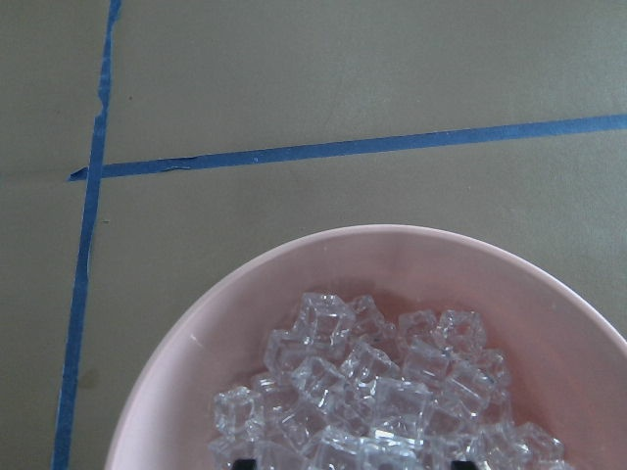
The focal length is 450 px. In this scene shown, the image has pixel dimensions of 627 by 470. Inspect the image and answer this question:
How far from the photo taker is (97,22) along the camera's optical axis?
36.0 centimetres

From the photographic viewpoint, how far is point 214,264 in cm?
28.9

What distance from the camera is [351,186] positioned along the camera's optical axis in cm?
29.6

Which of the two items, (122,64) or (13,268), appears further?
(122,64)

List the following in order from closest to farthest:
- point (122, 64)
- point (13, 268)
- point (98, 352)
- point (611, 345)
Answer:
point (611, 345) < point (98, 352) < point (13, 268) < point (122, 64)

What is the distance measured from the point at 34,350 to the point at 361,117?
0.259 metres

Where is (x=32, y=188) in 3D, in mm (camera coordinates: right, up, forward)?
(-199, 32, 318)

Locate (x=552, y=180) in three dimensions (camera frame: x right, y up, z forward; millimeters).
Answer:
(150, 33, 286)

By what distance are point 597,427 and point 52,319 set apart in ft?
0.987

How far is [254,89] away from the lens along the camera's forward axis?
326 millimetres

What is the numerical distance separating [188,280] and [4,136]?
0.187m

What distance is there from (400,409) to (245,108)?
0.224 metres

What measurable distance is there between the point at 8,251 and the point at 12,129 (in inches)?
3.77

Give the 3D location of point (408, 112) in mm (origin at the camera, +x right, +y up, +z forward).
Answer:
(64, 83, 309)

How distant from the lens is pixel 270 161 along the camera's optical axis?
30.8cm

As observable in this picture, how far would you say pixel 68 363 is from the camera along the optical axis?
0.911ft

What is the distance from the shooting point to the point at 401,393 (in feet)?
0.679

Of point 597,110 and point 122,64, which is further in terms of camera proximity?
point 122,64

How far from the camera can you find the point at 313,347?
0.727 feet

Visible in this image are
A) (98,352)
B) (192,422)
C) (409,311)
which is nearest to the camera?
(192,422)

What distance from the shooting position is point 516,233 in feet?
0.911

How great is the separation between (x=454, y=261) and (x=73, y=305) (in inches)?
9.32
